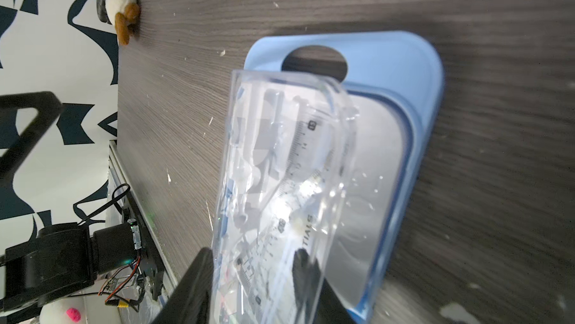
up/down in my cam frame to face the small brown-and-white plush toy
up
Does the small brown-and-white plush toy appear on the left or right relative to the tool tip?
left
From the tips of the fingers, how far forward along the approach axis is the small brown-and-white plush toy (millimetres)? Number only.
324
